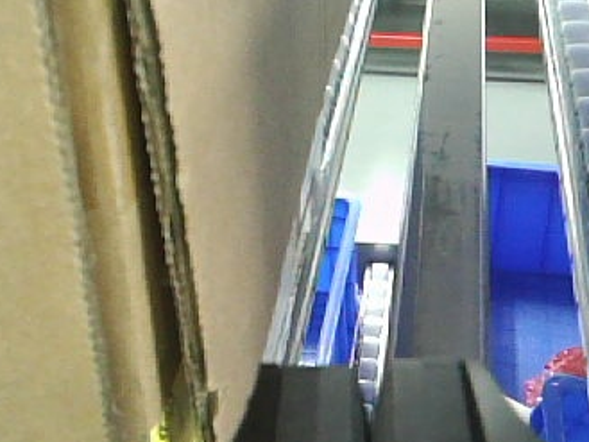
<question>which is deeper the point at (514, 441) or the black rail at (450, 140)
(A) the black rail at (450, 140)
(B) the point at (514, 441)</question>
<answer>A</answer>
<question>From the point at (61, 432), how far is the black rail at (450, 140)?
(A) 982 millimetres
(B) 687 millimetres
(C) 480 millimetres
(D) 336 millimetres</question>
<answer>D</answer>
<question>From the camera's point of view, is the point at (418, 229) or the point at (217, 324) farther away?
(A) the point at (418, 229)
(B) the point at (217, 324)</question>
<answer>A</answer>
